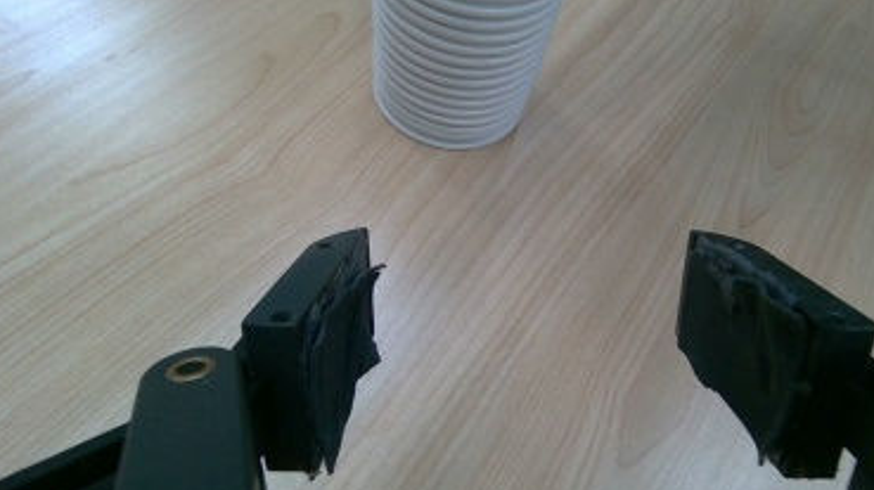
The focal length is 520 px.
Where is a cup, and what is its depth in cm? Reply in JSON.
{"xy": [460, 24], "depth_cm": 18.1}
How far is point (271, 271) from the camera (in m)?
0.190
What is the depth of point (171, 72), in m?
0.224
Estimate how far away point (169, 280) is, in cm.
18.3
